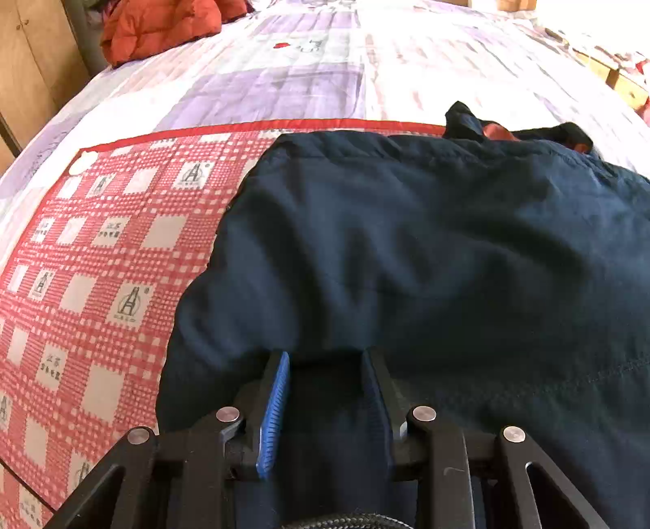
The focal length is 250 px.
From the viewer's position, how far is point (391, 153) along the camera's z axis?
16.5 centimetres

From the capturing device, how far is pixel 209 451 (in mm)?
56

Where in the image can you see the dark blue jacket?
[427,252]

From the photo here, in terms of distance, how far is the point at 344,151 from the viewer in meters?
0.165

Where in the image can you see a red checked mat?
[89,260]

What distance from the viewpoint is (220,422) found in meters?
0.068

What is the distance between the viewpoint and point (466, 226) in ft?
0.442

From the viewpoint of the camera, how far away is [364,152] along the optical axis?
165mm
